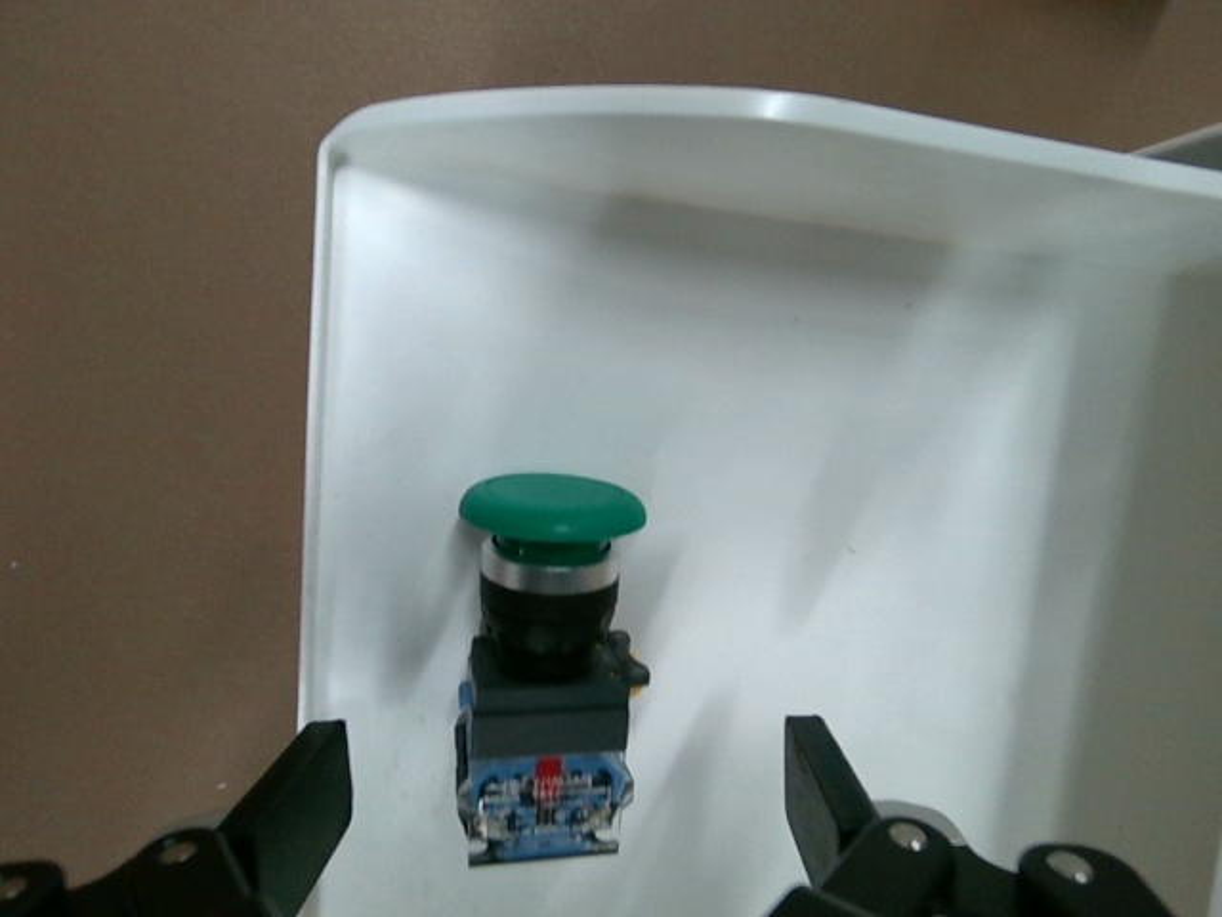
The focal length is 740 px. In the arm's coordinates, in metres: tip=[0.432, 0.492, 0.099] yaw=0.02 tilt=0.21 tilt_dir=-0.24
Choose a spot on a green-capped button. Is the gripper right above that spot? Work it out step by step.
Green-capped button: pixel (558, 511)
Going straight down, the gripper lands at: (566, 730)
Error right in the image ~ -0.001 m
Error up in the image ~ 0.052 m
Image right, in the arm's axes = (cos(yaw), sin(yaw)) = (cos(0.02), sin(0.02)) = (1.000, 0.020)
Image up, in the arm's axes = (-sin(yaw), cos(yaw)) = (-0.020, 1.000)
Move = error right * image right + error up * image up = -0.001 * (1.000, 0.020) + 0.052 * (-0.020, 1.000) = (-0.002, 0.052) m
Target = tip + move = (0.432, 0.492) + (-0.002, 0.052) = (0.430, 0.544) m
Length of the move = sqrt((-0.002)**2 + 0.052**2) = 0.052 m
Lined up (within 0.02 m)? 0.052 >= 0.02, so no
